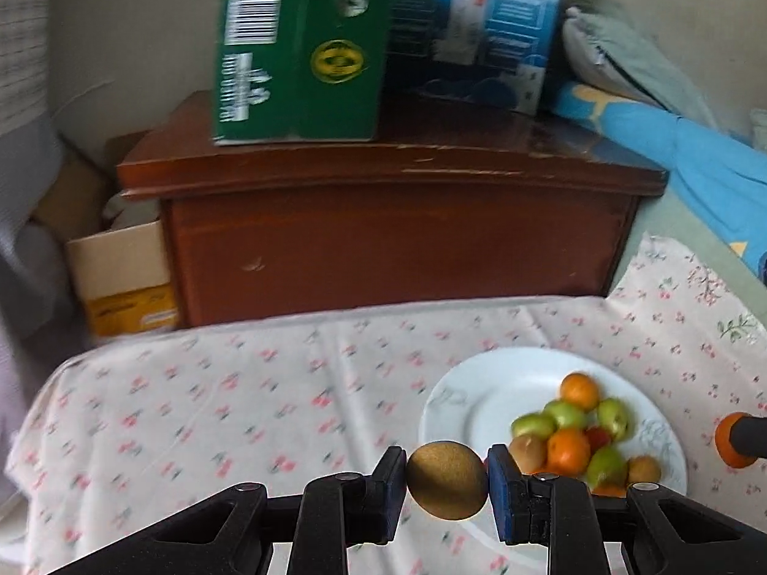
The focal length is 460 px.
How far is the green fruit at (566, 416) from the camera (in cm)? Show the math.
True size ≈ 3.4 cm
Opposite edges: (546, 405), (586, 427)
Size in pixels = √((586 − 546)² + (427 − 405)²) = 46 px
Depth = focal length × true size / size in pixels = 460 × 3.4 / 46 = 34.0 cm
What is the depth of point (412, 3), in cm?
45.0
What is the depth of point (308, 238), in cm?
34.2
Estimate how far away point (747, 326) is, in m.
0.354
